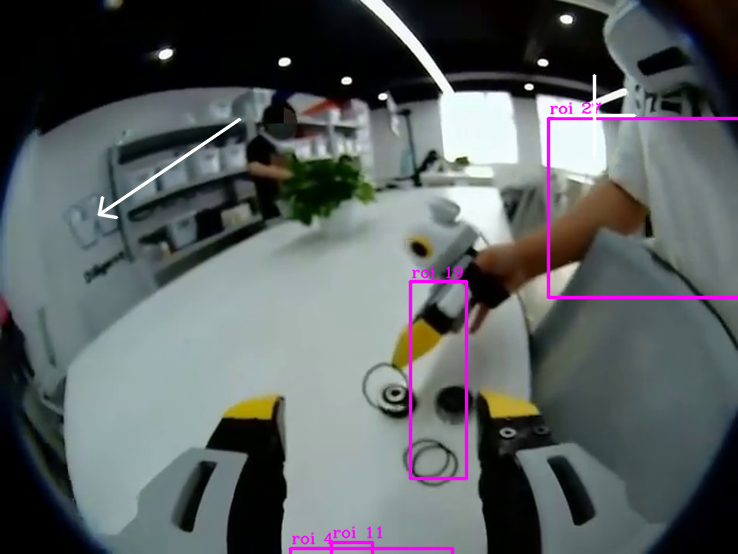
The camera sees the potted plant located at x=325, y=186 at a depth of 0.75 m.
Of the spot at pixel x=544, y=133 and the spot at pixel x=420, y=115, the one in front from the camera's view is the spot at pixel x=544, y=133.
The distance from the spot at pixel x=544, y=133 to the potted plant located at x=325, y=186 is 5.06 m.
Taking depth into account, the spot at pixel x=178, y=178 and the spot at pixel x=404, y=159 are 1.96 m apart.
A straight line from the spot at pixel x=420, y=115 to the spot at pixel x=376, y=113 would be 0.94 m long.
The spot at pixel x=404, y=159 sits 1.95 m from the camera.
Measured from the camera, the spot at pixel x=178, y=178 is 1.38 m away.
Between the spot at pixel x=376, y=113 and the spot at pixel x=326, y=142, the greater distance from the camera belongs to the spot at pixel x=376, y=113.
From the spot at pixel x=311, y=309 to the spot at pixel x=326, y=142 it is 3.48 m.
